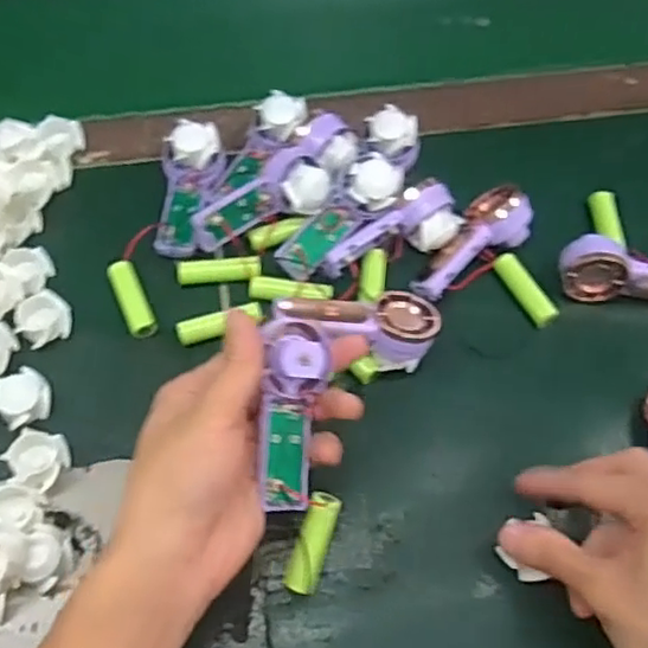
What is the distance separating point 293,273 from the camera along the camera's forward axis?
0.467 m

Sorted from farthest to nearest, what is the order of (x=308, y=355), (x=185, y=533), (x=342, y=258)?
1. (x=342, y=258)
2. (x=308, y=355)
3. (x=185, y=533)

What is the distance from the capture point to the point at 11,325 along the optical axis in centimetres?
43.8

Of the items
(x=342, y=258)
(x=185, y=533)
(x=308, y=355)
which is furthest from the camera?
(x=342, y=258)

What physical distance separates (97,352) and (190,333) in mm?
55

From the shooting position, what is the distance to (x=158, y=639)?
1.046 feet

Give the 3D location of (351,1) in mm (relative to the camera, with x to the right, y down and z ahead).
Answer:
(27, -316, 745)

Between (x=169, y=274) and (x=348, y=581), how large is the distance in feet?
0.692

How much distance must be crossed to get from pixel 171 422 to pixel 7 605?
13.4cm

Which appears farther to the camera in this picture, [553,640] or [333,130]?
[333,130]

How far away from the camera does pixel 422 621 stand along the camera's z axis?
0.384 meters

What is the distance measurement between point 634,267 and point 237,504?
282 millimetres

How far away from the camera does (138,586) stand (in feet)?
1.016

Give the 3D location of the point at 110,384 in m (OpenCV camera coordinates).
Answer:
(-0.121, 0.034, 0.424)

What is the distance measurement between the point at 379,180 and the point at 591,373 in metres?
0.176

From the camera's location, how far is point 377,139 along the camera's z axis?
498mm

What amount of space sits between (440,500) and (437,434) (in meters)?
0.039

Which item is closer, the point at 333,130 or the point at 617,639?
the point at 617,639

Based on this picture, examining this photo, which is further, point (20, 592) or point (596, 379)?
point (596, 379)

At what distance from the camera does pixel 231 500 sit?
33.9cm

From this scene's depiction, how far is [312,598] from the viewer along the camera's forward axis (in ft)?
1.267

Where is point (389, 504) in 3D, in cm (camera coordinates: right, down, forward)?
(3.6, 9.9, 41.2)

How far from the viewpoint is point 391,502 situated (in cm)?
41.3
